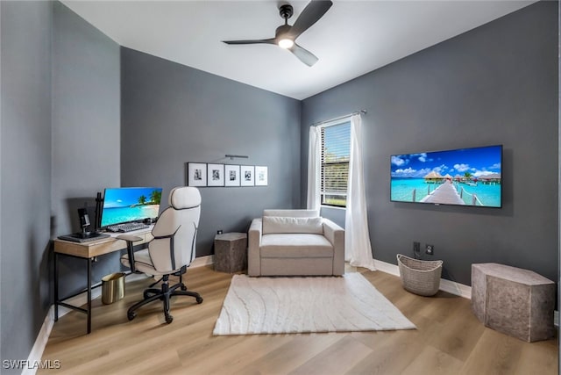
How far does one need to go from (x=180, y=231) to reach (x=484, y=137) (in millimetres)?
3146

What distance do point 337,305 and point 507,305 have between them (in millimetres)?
1355

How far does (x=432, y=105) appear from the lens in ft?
9.04

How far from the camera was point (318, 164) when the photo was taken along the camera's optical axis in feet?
14.0

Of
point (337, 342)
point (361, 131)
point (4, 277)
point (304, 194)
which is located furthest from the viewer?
point (304, 194)

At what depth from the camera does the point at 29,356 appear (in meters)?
1.47

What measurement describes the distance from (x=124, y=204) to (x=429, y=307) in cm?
325

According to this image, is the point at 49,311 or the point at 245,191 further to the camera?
the point at 245,191

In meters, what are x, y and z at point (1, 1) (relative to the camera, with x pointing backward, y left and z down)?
(-1.20, 1.45, -0.97)

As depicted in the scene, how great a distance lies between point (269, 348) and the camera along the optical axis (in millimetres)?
1693

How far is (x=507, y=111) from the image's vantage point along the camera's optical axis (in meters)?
2.21

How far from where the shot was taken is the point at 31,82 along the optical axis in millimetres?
1581

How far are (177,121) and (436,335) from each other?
12.0ft

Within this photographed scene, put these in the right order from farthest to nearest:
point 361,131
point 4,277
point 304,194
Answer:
point 304,194 → point 361,131 → point 4,277

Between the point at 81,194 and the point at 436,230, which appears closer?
the point at 81,194

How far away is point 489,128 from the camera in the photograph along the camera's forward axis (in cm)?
232

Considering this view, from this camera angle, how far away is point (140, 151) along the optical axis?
2902 millimetres

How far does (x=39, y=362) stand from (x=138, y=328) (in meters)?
0.58

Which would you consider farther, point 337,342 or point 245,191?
point 245,191

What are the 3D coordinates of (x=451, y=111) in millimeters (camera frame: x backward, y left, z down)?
(-2586, -1930, -849)

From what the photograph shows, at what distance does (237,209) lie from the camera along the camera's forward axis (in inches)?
150

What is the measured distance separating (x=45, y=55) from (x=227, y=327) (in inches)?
106

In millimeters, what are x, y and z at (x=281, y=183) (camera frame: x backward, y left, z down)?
(-4398, -25, -84)
